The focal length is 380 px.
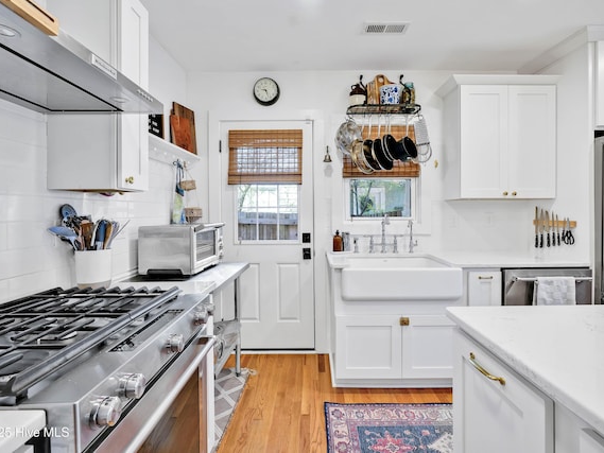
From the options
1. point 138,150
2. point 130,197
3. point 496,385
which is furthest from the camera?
point 130,197

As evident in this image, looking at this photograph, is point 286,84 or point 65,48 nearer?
point 65,48

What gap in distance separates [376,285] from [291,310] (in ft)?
3.50

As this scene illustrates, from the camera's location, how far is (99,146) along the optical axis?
5.48 ft

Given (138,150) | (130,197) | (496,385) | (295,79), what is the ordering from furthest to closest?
(295,79) > (130,197) > (138,150) > (496,385)

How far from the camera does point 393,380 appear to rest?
256 centimetres

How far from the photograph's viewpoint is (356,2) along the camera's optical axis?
7.26 feet

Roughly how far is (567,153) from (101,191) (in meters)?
3.06

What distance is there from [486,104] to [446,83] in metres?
0.36

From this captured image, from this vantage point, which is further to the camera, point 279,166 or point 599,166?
point 279,166

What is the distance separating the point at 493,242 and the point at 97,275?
2.98m

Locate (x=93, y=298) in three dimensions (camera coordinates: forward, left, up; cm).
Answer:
(143, 77, -27)

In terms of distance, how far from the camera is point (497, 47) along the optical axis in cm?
281

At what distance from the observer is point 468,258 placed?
2776mm

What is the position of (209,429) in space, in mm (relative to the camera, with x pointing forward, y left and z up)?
(1625, 390, -859)

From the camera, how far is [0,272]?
4.64 ft

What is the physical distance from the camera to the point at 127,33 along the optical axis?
5.70 ft

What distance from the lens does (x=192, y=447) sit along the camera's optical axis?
4.26 feet

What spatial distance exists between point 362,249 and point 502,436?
233 cm

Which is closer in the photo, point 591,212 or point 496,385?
point 496,385

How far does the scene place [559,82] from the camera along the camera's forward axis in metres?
2.84

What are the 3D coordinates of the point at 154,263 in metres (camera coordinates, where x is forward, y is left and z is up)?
(2.28, 0.87, -0.22)

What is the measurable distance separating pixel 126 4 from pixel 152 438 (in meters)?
1.75
